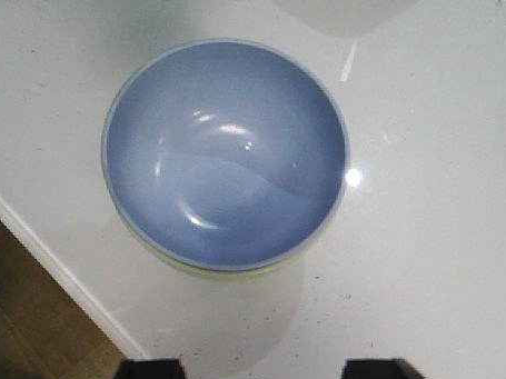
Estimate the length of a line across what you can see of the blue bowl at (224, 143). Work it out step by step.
True size ≈ 13.4 cm
Edge pixels: (102, 155), (346, 155)
Size in pixels = 346 - 102 = 244 px
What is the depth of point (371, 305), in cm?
34.6
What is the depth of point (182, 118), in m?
0.341
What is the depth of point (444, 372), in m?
0.332
